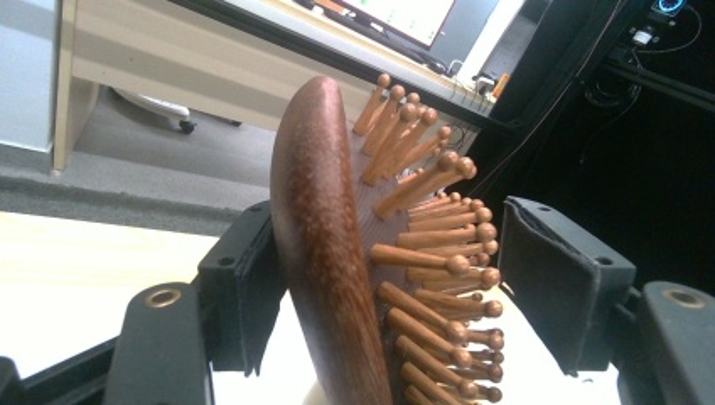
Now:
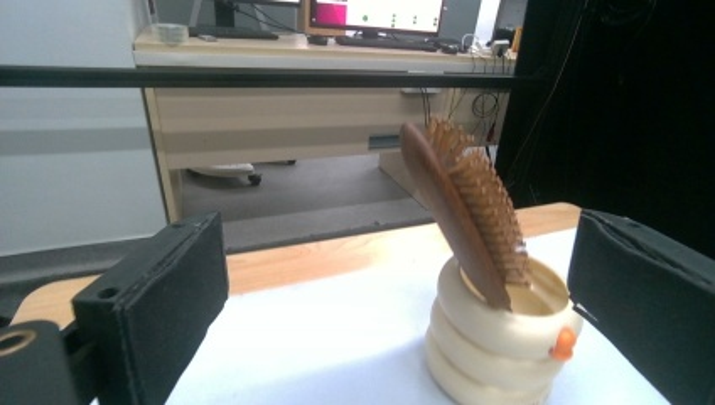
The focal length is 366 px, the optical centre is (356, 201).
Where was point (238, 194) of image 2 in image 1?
[160, 137]
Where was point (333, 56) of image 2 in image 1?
[314, 24]
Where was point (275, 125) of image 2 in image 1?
[223, 74]
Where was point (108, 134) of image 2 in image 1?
out of view
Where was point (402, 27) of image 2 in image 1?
[397, 27]
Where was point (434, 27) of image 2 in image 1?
[428, 41]
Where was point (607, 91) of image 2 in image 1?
[566, 166]
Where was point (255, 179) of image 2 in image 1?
[186, 127]
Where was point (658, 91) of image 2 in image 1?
[610, 183]
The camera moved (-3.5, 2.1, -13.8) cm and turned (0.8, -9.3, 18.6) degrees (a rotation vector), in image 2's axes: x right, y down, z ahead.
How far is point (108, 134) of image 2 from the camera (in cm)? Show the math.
Match in image 1: out of view, so can't triangulate
Depth: about 113.8 cm
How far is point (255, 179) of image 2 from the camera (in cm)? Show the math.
Match in image 1: (186, 127)
Lens distortion: small
Corrected for the turn = (186, 127) rotated by (-0.8, 9.3, -18.6) degrees = (240, 182)
Shift in x = 240 - 255 = -15 px
Pixels from centre = 240 - 356 = -116 px
Depth = (focal length * move right - pixels from centre * move ahead) / shift = (366 * (-3.5) - (-116) * (-13.8)) / (-15) = (-1281 - 1600.8) / (-15) = -2881.8 / (-15) = 192.1 cm
